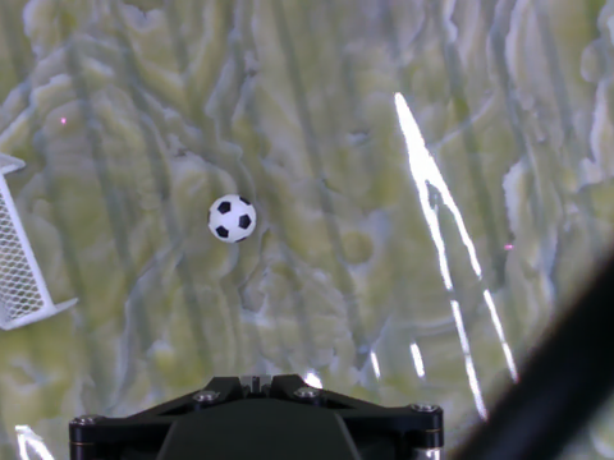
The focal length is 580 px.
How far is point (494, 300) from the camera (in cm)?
45.3
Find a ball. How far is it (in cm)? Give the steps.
Location: (232, 215)
Edges: (232, 194), (232, 242)
Apparent size = 242 - 194 = 48 px
Physical size ≈ 3.4 cm
Distance from the camera = focal length * physical size / apparent size = 580 * 3.4 / 48 = 41.1 cm
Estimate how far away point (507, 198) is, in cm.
45.3
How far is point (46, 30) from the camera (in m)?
0.435
